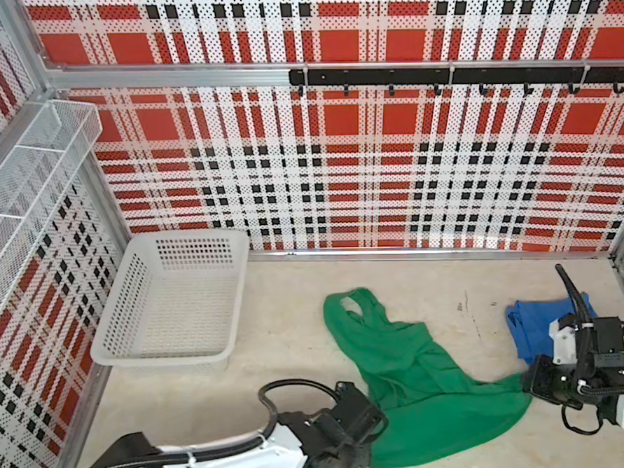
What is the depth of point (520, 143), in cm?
106.2
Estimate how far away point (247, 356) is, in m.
1.06
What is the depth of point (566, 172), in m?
1.12
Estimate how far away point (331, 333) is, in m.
1.08
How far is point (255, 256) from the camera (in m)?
1.28
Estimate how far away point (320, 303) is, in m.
1.14
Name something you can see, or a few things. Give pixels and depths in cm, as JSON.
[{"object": "white plastic laundry basket", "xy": [174, 298], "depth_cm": 115.2}]
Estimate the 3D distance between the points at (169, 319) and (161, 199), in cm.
27.6
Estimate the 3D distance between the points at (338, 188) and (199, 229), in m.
0.36
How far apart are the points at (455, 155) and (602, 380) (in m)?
0.60
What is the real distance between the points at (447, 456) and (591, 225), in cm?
68.1
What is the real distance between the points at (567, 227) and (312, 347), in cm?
67.6
